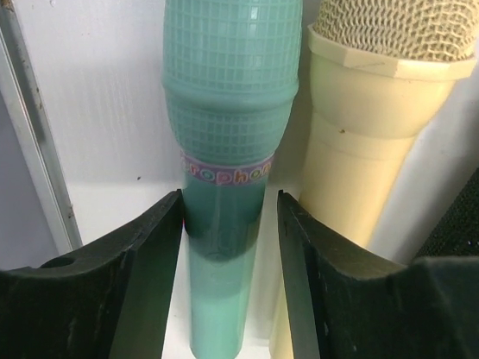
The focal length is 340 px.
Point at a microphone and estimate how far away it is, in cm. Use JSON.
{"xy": [394, 29], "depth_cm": 8.6}
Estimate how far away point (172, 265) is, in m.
0.125
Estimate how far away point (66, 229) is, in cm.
19.5
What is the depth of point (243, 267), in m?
0.148
